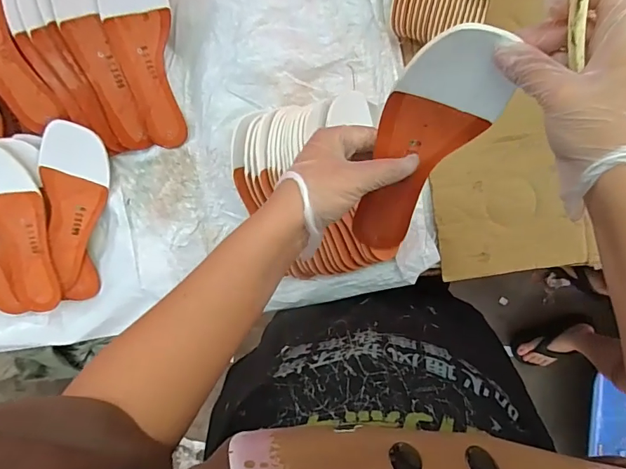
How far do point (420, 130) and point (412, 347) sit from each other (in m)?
0.205

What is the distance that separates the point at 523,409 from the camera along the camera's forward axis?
576mm

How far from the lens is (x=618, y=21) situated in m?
0.259

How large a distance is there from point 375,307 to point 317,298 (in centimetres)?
13.2

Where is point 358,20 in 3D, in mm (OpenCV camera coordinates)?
(65, -292, 618)

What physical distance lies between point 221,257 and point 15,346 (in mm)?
602

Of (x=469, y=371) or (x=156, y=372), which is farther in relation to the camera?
(x=469, y=371)

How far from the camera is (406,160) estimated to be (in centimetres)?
36.5

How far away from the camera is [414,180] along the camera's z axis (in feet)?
1.290

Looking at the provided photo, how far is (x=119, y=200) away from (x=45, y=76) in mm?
179

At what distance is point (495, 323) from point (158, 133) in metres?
1.139

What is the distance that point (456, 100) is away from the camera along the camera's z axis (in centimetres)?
34.0

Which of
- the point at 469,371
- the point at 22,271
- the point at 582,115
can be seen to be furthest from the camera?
the point at 22,271

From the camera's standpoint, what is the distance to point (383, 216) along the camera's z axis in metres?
0.425

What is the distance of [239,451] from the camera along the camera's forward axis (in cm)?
23.3

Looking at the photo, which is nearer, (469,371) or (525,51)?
(525,51)

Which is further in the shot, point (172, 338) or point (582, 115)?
point (172, 338)

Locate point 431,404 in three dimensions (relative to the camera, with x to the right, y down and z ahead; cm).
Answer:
(8.9, 12.7, 32.2)

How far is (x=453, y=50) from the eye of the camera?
12.36 inches

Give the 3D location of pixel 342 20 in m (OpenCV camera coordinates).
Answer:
(0.045, -0.293, 0.624)

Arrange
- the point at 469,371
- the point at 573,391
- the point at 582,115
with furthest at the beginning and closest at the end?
the point at 573,391 > the point at 469,371 > the point at 582,115

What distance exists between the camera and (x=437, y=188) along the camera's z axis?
2.086 ft

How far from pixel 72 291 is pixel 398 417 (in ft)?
1.916
